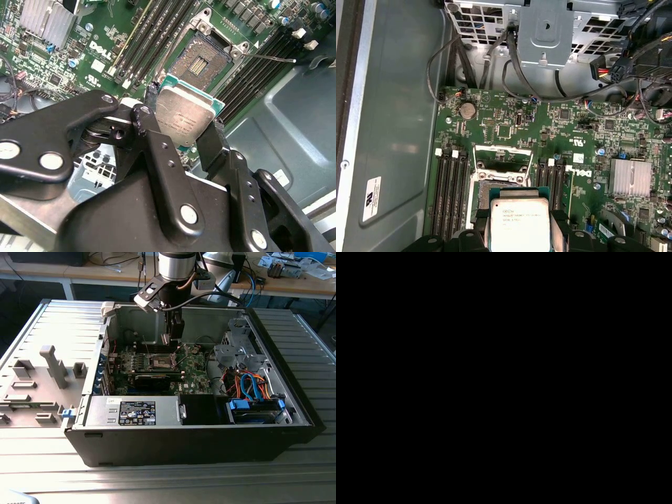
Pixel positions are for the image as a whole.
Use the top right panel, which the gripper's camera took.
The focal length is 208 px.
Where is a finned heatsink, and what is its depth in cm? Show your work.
Location: (629, 179)
Opposite edges: (609, 177), (650, 179)
Span in the image = √((650 − 609)² + (179 − 177)²) = 41 px
Real span ≈ 4.6 cm
Depth = focal length × real span ÷ span in the image = 208 × 4.6 ÷ 41 = 23.3 cm
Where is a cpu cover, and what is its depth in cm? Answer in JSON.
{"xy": [503, 156], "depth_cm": 26.2}
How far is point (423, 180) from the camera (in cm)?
25.1
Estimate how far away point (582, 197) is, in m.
0.258
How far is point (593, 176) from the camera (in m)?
0.259
